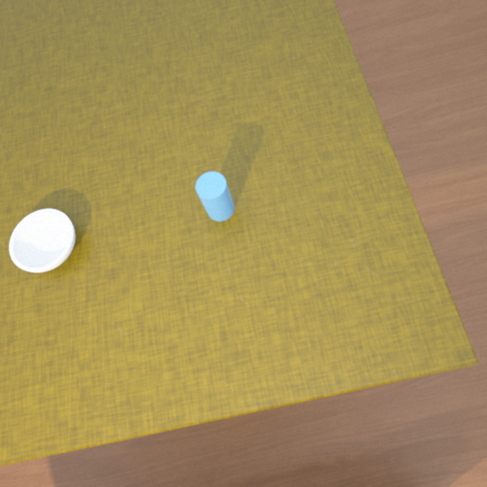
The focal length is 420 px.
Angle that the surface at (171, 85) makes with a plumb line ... 90 deg
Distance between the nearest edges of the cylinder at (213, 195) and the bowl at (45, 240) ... 0.186 m
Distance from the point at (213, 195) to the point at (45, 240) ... 0.268 m
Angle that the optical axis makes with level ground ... 67 deg
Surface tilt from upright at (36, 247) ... 90 deg
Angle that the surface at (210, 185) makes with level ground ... 0 deg
